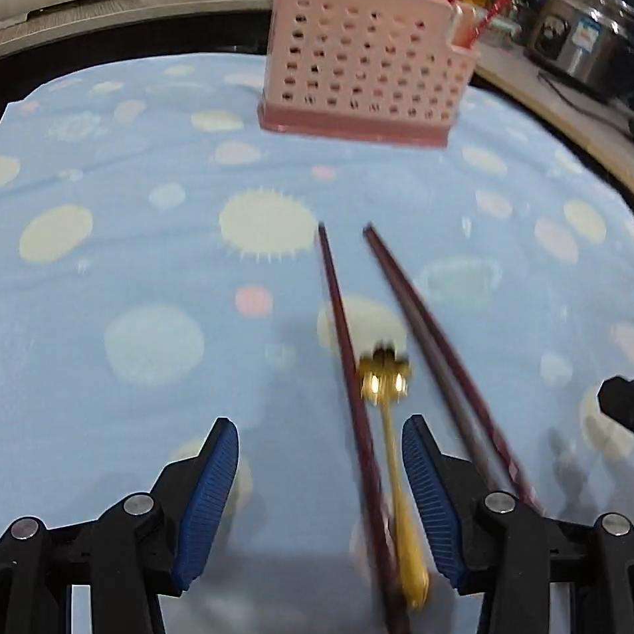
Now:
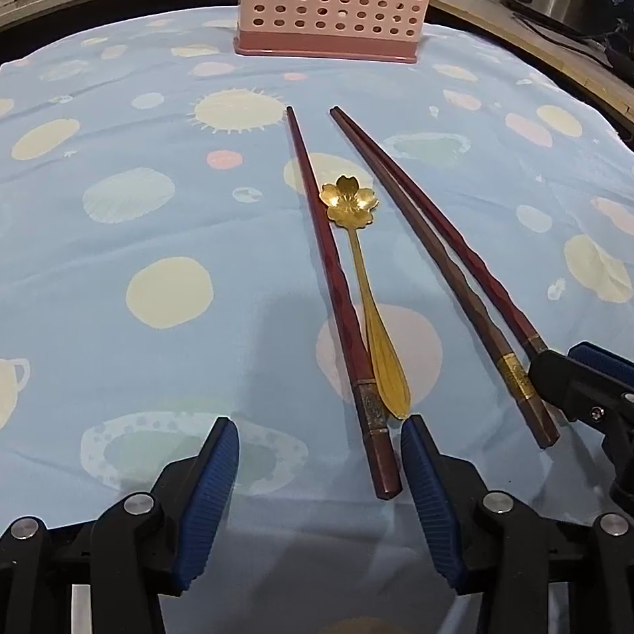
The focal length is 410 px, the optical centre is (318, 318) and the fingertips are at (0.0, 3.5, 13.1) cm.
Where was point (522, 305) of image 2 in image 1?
[535, 479]
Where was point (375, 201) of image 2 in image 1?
[409, 370]
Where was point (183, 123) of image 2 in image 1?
[207, 240]
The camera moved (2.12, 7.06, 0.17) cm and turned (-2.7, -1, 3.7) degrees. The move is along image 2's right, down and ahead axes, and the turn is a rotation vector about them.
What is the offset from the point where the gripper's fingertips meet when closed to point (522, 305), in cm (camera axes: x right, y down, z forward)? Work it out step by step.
Same point in image 1: (535, 479)
Lens distortion: too large to triangulate
Estimated depth ~ 17.2 cm
Right of the camera ~ 9.4 cm
Down from the camera ~ -0.6 cm
Offset = (right, down, depth) - fingertips = (9.4, -0.6, 17.2) - (0.0, 3.5, 13.1) = (9.4, -4.1, 4.1) cm
Is that point where the fingertips would close? no
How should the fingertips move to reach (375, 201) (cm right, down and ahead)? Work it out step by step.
Same point in image 1: (409, 370)
Lens distortion: small
Without the rotation = (409, 370) rotated by (2.7, 1, -3.7) degrees = (419, 344)
Parallax in y = 344 - 201 = 143 px
Pixels from centre = 344 - 318 = 26 px
Depth = (focal length * move down - pixels from centre * move ahead) / parallax = (410 * 7.06 - 26 * 0.17) / 143 = (2894.6 - 4.42) / 143 = 2890.18 / 143 = 20.2 cm
Right of the camera ~ 2.9 cm
Down from the camera ~ -6.0 cm
Offset = (right, down, depth) - fingertips = (2.9, -6.0, 20.2) - (0.0, 3.5, 13.1) = (2.9, -9.5, 7.1) cm
Is that point where the fingertips would close? no
